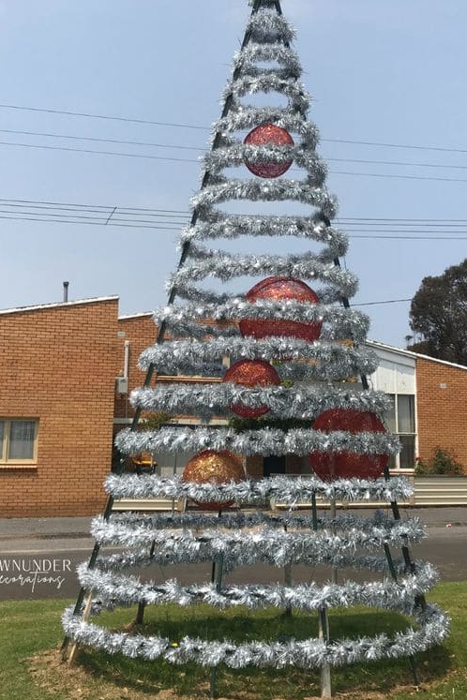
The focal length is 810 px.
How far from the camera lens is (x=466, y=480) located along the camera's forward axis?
23977mm

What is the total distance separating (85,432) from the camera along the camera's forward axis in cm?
2115

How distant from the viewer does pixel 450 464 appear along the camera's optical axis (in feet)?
89.1

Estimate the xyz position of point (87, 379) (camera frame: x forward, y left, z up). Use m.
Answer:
(21.28, 3.78, -0.74)

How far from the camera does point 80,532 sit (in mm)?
17834

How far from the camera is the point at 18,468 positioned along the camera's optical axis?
2056 centimetres

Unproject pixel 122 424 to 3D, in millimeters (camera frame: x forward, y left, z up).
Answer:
(22691, 3068, -2065)

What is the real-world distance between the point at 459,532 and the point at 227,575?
30.6 feet

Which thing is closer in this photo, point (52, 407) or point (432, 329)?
point (52, 407)

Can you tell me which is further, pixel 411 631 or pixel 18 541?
pixel 18 541

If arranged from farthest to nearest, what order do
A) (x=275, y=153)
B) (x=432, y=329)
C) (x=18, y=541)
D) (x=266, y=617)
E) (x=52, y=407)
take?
1. (x=432, y=329)
2. (x=52, y=407)
3. (x=18, y=541)
4. (x=266, y=617)
5. (x=275, y=153)

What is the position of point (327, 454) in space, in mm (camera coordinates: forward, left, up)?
(6185, -718, -789)

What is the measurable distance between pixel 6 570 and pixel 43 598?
2.61 meters

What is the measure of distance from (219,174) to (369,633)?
14.2ft

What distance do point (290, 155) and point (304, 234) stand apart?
26.9 inches

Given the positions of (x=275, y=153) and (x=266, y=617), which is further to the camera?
(x=266, y=617)

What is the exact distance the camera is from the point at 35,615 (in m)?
8.83

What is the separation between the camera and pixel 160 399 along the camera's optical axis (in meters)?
6.32

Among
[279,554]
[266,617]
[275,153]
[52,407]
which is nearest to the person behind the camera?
[279,554]

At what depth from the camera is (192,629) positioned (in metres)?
7.44

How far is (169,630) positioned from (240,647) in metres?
1.97

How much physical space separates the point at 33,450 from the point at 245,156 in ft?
51.5

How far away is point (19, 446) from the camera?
2088 cm
